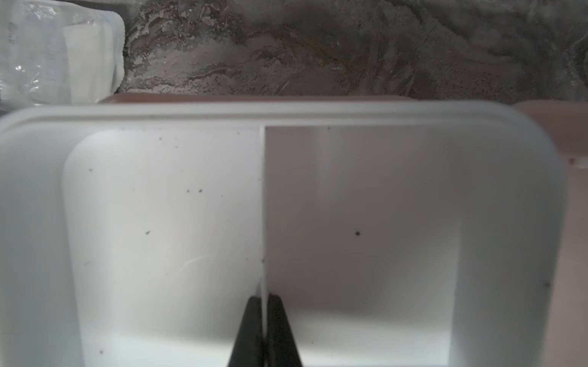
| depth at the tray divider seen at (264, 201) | 9.1 cm |
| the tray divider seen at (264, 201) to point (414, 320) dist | 7.1 cm |
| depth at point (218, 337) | 10.2 cm |
